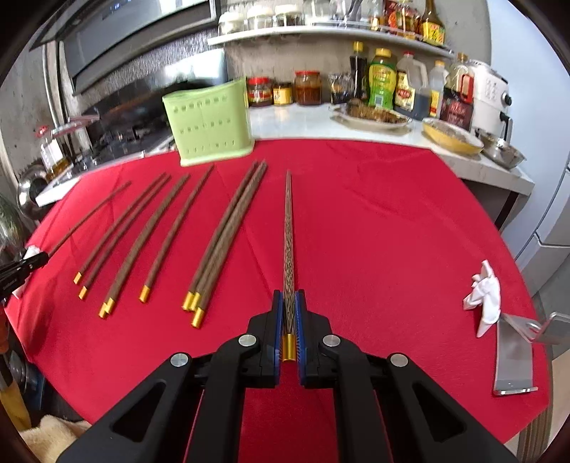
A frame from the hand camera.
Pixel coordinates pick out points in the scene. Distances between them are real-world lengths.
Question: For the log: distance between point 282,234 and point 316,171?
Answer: About 135 millimetres

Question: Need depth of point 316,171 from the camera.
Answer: About 303 millimetres

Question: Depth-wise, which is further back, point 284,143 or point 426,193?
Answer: Point 284,143

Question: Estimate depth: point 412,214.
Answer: About 228 millimetres

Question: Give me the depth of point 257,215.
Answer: About 241 millimetres

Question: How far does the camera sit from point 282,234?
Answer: About 219 millimetres

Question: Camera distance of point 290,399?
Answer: About 116 millimetres

